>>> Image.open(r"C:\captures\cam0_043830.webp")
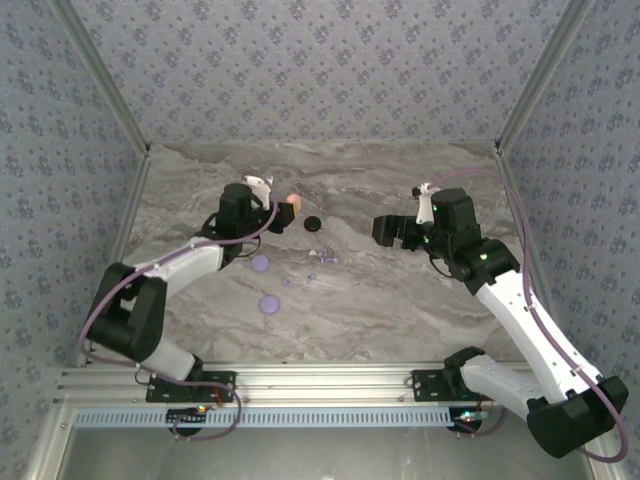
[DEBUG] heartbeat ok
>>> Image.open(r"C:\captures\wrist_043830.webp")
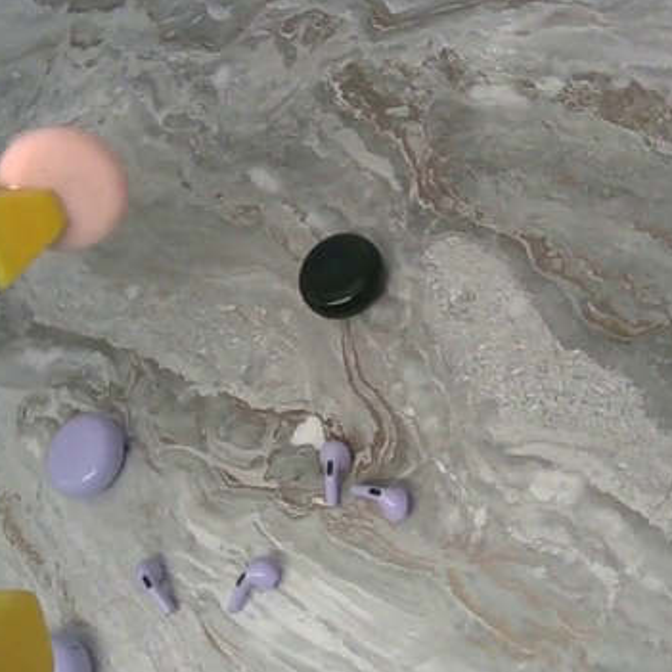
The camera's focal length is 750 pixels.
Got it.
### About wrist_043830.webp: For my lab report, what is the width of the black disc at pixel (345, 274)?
Around 5.0 centimeters

